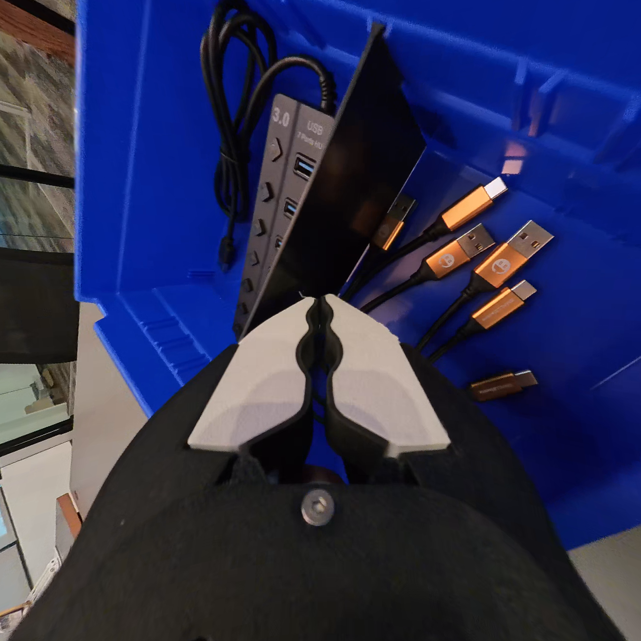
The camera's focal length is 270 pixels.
Seen from the camera, the blue bin at <139, 173> lies at a depth of 7.0 inches.
From where the picture was taken, the long black multi-port hub at <287, 166> is about 5.5 inches away.
From the viewpoint of this photo, the point at <290, 160> is 5.4 inches away.
The scene depth at the point at <339, 71> is 4.7 inches.
Of the point at <84, 160> and the black divider at <347, 208>, the shallower in depth is the black divider at <347, 208>.
Relative to the point at <206, 625>, the point at <81, 247> is further back by 5.8 inches.
The distance between the lens and the point at <62, 381> is 149.4 inches.
